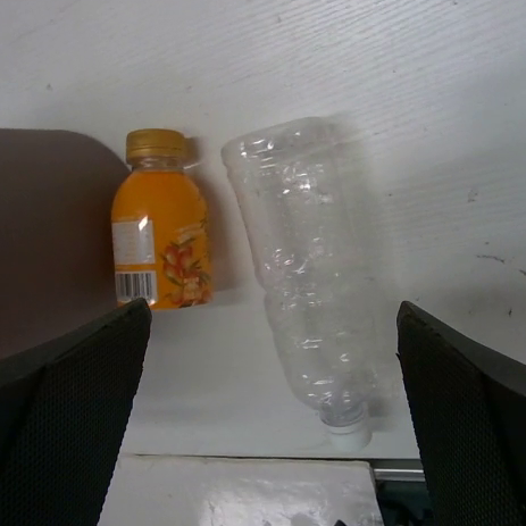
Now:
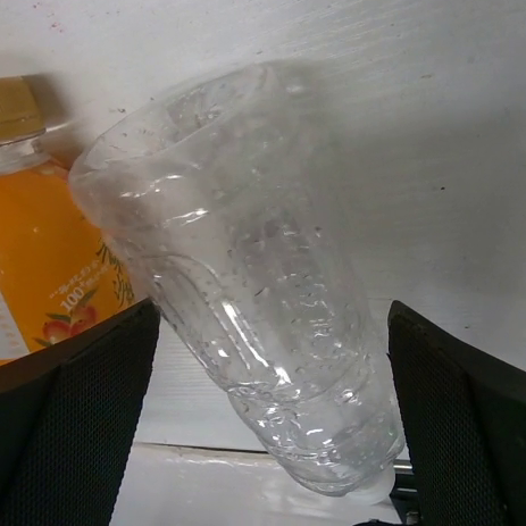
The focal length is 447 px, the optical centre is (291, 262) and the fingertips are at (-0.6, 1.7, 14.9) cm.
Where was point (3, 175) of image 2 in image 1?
[164, 172]
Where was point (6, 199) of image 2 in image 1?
[164, 181]
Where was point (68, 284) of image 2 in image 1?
[184, 228]
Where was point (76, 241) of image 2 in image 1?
[192, 210]
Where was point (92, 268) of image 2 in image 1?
[197, 226]
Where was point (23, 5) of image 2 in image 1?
[193, 104]
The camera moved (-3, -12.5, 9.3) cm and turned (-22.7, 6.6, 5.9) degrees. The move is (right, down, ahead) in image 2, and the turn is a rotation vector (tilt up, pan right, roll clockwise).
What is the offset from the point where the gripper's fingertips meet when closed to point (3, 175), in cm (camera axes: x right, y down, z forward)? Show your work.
Same point in image 1: (164, 172)
Lens distortion: small
With the camera's turn undone = (164, 172) rotated by (22.7, -6.6, -5.9) degrees = (55, -29)
Disparity in y = -29 - 175 = -204 px
Pixels from centre = -29 - 262 = -291 px
Depth = (focal length · move down - pixels from centre · move ahead) / disparity = (447 · (-12.5) - (-291) · 9.3) / (-204) = (-5587.5 - (-2706.3)) / (-204) = -2881.2 / (-204) = 14.1 cm
Right of the camera = (x - centre x) · depth / focal length = (3 - 291) · 14.1 / 447 = -9.1 cm
Down from the camera = (y - centre y) · depth / focal length = (175 - 262) · 14.1 / 447 = -2.7 cm
Offset = (right, down, depth) - fingertips = (-9.1, -2.7, 14.1) - (-0.6, 1.7, 14.9) = (-8.5, -4.4, -0.8) cm
Would the fingertips close on that exact spot? no
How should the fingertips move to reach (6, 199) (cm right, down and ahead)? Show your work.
Same point in image 1: (164, 181)
Lens distortion: small
With the camera's turn undone = (164, 181) rotated by (22.7, -6.6, -5.9) degrees = (58, -16)
Disparity in y = -16 - 199 = -215 px
Pixels from centre = -16 - 262 = -278 px
Depth = (focal length · move down - pixels from centre · move ahead) / disparity = (447 · (-12.5) - (-278) · 9.3) / (-215) = (-5587.5 - (-2585.4)) / (-215) = -3002.1 / (-215) = 14.0 cm
Right of the camera ≈ -9.1 cm
Down from the camera ≈ -2.0 cm
Offset = (right, down, depth) - fingertips = (-9.1, -2.0, 14.0) - (-0.6, 1.7, 14.9) = (-8.5, -3.7, -0.9) cm
Would the fingertips close on that exact spot? no
